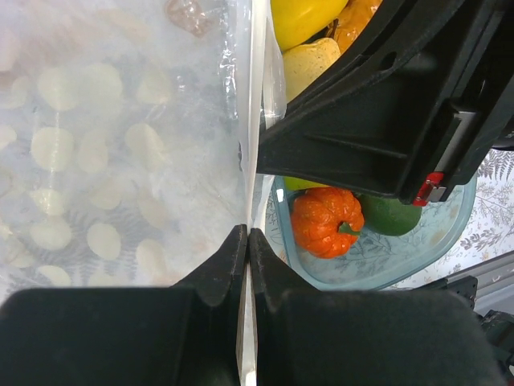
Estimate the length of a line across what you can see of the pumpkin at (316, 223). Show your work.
Actual size ≈ 7.7 cm
Edges: (291, 223), (363, 223)
Apparent size = 363 - 291 = 72 px
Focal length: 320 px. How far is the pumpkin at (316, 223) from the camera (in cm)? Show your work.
Depth = focal length × actual size / apparent size = 320 × 7.7 / 72 = 34.2 cm
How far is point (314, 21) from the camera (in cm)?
26.6
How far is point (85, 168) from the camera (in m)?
0.272
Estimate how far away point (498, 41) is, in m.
0.116
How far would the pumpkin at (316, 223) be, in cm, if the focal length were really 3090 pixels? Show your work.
Depth = focal length × actual size / apparent size = 3090 × 7.7 / 72 = 330.5 cm
